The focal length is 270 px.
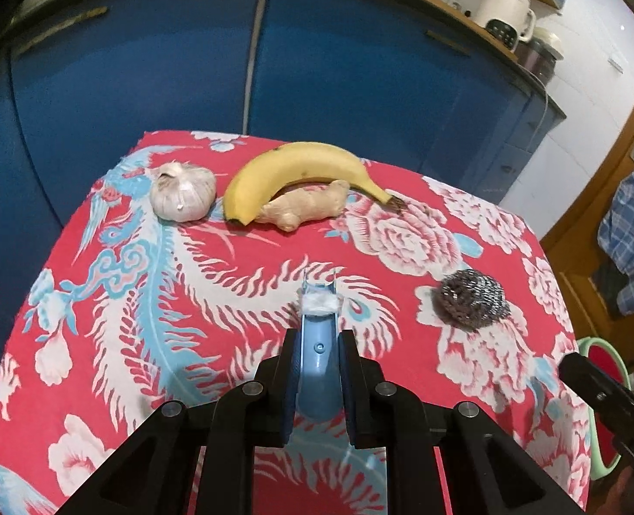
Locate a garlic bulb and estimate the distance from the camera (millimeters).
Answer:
(183,192), 172 millimeters

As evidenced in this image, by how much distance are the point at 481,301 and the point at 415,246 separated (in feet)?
0.28

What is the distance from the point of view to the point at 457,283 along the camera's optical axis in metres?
0.17

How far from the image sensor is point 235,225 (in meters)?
0.20

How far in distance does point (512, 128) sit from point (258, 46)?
845mm

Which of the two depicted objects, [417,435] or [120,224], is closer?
[417,435]

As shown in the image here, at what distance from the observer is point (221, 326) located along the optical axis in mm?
150

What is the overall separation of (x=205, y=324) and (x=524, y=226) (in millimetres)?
427

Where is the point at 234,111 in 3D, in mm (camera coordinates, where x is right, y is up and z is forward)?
(-131, 231, 364)

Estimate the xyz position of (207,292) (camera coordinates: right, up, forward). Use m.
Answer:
(-0.071, -0.022, 0.162)

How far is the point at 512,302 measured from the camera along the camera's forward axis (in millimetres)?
212

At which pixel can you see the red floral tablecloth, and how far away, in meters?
(111,318), 0.133 meters

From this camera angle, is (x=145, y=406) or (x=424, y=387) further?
(x=424, y=387)

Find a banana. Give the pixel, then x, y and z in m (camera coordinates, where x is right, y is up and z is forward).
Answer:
(294,173), at (-0.020, 0.073, 0.224)

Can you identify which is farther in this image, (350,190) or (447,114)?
(447,114)

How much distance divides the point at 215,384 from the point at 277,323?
0.05 metres

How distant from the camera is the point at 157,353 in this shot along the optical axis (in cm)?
13.0

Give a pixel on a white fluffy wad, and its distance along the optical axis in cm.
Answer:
(320, 303), 12.6 cm

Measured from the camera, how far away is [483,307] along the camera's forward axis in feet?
0.52

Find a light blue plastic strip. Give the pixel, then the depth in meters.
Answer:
[318,340], 0.119 meters

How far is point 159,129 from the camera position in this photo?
323 millimetres

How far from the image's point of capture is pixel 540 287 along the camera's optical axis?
239mm

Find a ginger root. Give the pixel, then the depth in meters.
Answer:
[304, 208], 0.202 meters
